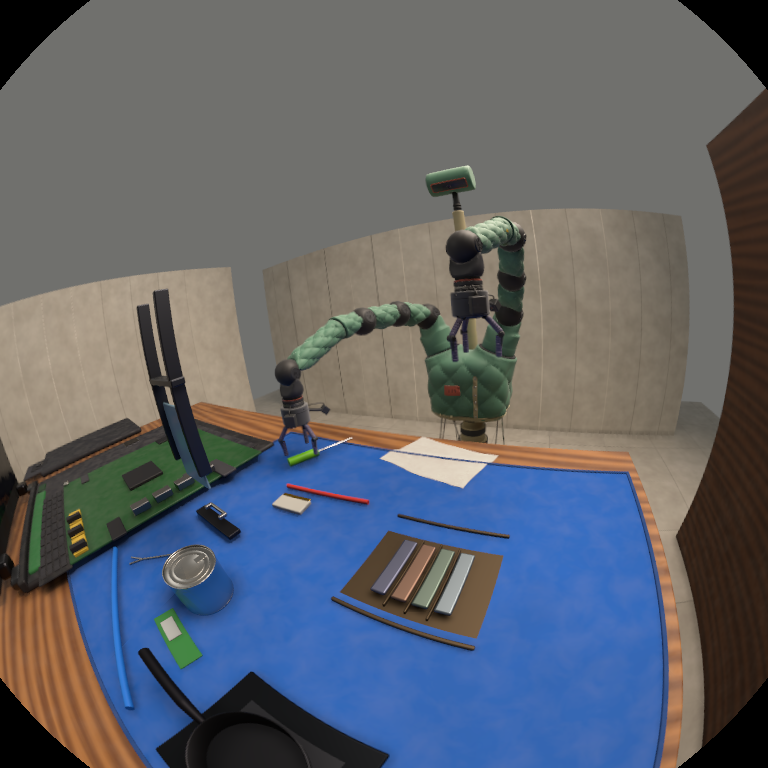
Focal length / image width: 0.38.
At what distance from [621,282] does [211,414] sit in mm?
3025

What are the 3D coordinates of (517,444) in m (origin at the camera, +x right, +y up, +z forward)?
(1.099, -0.498, 2.194)

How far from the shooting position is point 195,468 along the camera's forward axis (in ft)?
1.651

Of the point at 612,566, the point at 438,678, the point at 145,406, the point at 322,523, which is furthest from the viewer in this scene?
the point at 145,406

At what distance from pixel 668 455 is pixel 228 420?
306.6 cm

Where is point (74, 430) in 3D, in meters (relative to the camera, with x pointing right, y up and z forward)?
(-2.565, -0.385, 1.407)

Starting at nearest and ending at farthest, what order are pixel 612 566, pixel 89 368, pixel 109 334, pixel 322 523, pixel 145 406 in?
1. pixel 612 566
2. pixel 322 523
3. pixel 89 368
4. pixel 109 334
5. pixel 145 406

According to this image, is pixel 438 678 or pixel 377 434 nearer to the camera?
pixel 438 678

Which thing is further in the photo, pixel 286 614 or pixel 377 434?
pixel 377 434

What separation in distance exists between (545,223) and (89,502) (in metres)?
3.077

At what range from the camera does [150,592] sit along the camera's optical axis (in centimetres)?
33.4

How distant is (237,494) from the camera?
27.32 inches

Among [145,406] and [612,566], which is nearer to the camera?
[612,566]

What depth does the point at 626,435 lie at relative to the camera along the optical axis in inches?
75.33

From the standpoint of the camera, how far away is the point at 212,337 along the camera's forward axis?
2.685m

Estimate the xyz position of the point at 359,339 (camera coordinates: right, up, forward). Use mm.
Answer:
(-255, 463, 3003)

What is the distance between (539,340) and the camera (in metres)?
2.151

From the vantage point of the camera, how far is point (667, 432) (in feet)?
5.577

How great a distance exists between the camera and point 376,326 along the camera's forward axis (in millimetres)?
1054

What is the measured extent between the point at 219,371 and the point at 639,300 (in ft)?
13.136

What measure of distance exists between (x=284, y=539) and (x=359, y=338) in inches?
102.24

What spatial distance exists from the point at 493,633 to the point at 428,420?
2.617 m

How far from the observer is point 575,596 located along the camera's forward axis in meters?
0.298
